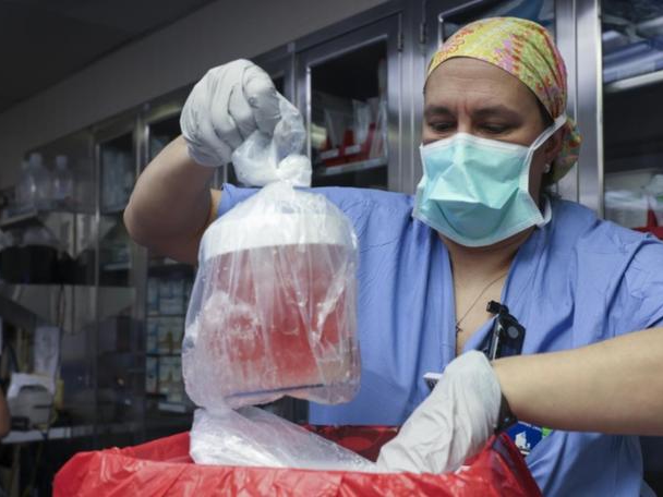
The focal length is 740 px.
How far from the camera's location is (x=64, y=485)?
73 centimetres

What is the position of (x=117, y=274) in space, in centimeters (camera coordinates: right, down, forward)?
(-105, 13, 367)

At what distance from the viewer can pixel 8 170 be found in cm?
502

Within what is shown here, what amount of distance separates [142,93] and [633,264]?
332 centimetres

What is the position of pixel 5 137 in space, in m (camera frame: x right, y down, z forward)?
(-2.19, -0.75, 5.07)

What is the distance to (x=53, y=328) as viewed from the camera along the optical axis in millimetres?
4156

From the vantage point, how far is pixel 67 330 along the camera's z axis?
394 centimetres

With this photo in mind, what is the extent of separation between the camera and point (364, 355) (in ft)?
3.32

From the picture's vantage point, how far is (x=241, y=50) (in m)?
3.21

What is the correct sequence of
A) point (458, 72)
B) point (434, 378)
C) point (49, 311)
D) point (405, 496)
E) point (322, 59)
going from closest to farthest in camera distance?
1. point (405, 496)
2. point (434, 378)
3. point (458, 72)
4. point (322, 59)
5. point (49, 311)

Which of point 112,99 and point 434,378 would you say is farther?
point 112,99

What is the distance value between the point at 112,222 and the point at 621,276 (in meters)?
3.15

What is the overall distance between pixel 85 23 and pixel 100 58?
57 cm

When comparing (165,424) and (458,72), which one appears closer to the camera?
(458,72)

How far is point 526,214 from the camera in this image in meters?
1.12

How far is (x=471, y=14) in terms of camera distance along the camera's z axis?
2062 millimetres

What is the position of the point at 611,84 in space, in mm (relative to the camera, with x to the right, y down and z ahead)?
(678, -398, 1754)

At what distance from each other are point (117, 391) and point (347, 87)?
6.20 ft

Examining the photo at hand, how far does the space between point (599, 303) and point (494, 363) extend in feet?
0.93

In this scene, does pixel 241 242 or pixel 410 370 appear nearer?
pixel 241 242

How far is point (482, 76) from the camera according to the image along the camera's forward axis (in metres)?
1.06

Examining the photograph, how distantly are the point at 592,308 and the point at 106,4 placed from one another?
9.75ft

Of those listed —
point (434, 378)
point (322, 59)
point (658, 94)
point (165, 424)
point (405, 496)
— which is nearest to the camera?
point (405, 496)
